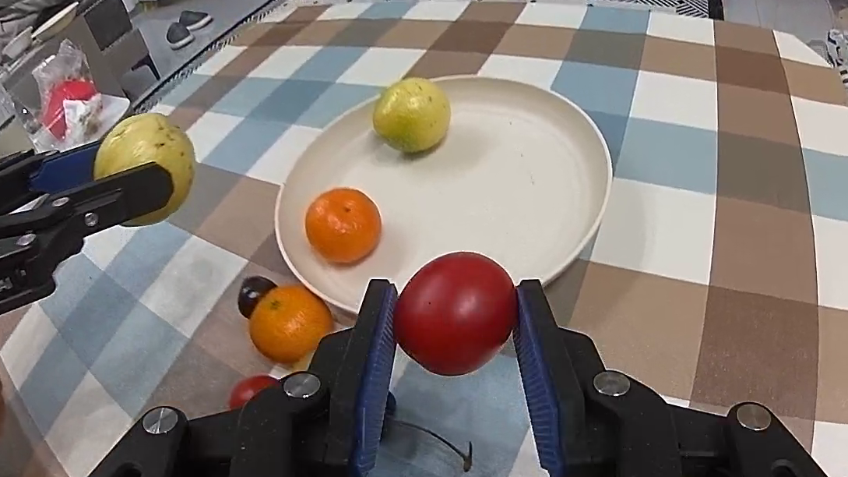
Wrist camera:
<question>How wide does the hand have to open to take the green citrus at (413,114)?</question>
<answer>4.9 centimeters.</answer>
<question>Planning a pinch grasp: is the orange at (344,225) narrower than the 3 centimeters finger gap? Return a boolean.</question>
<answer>False</answer>
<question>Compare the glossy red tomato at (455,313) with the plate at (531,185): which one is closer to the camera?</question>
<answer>The glossy red tomato.</answer>
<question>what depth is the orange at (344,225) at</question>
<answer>24.5 centimeters.</answer>
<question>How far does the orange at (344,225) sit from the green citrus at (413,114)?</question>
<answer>8.6 centimeters.</answer>
